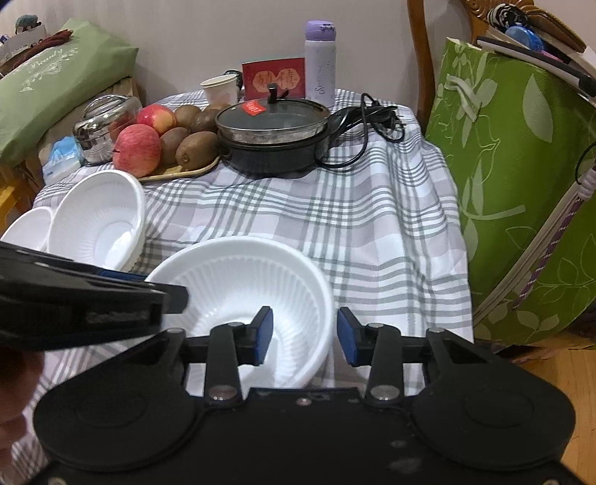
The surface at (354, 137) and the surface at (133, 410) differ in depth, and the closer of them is the surface at (133, 410).
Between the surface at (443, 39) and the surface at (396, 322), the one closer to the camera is the surface at (396, 322).
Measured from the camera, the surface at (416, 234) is 27.8 centimeters away.
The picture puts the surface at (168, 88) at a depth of 68.5 centimeters.
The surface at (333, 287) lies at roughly 23.5 centimeters from the camera.
